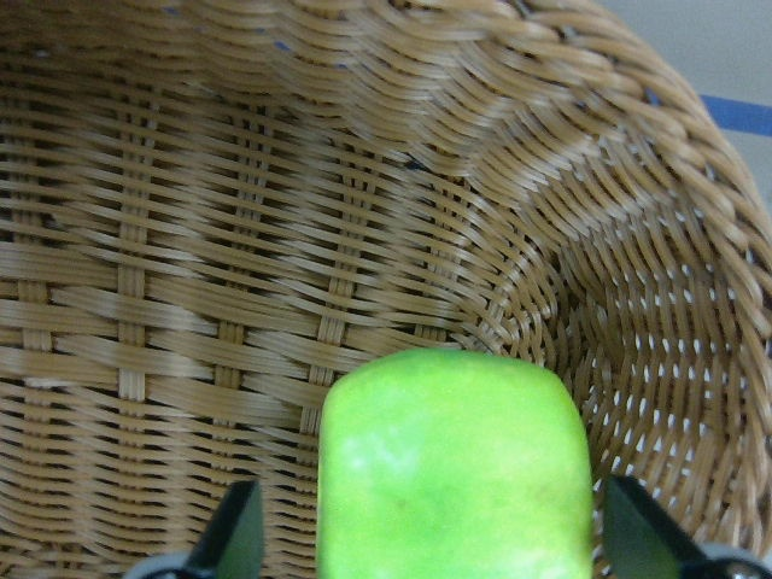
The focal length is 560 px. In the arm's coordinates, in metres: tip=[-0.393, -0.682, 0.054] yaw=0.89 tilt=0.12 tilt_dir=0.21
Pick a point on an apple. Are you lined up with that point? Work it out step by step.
Apple: at (454, 457)
Going straight down, the gripper lands at: (431, 495)
Gap right in the image ~ 0.001 m
Gap up in the image ~ 0.024 m
Image right, in the arm's axes = (cos(yaw), sin(yaw)) = (cos(0.89), sin(0.89)) = (0.629, 0.777)
Image up, in the arm's axes = (-sin(yaw), cos(yaw)) = (-0.777, 0.629)
Move = gap right * image right + gap up * image up = 0.001 * (0.629, 0.777) + 0.024 * (-0.777, 0.629) = (-0.018, 0.016) m
Goal = tip + move = (-0.393, -0.682) + (-0.018, 0.016) = (-0.411, -0.666) m
Length of the move = sqrt((-0.018)**2 + 0.016**2) = 0.024 m
Lined up (within 0.02 m)? 0.024 >= 0.02, so no
